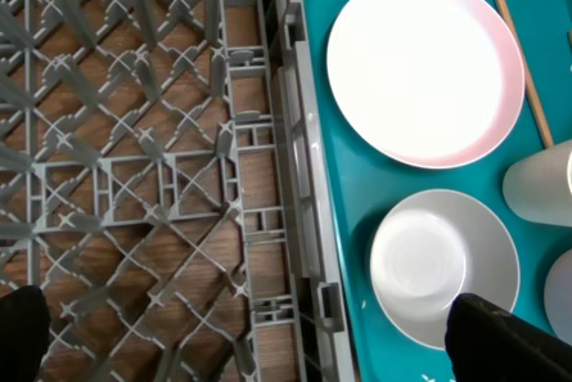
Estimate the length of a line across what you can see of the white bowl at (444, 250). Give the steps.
Real size ≈ 11.8 cm
Opposite edges: (378, 299), (506, 227)
Size in the image = sqrt((506 - 378)^2 + (299 - 227)^2) = 147 px
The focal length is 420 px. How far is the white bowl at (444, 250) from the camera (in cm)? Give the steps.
Depth = focal length * real size / size in the image = 420 * 11.8 / 147 = 33.7 cm
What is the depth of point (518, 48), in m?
0.409
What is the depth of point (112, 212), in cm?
33.3
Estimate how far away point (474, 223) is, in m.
0.349
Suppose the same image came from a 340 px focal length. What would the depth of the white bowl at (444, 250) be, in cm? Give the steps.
Depth = focal length * real size / size in the image = 340 * 11.8 / 147 = 27.3 cm
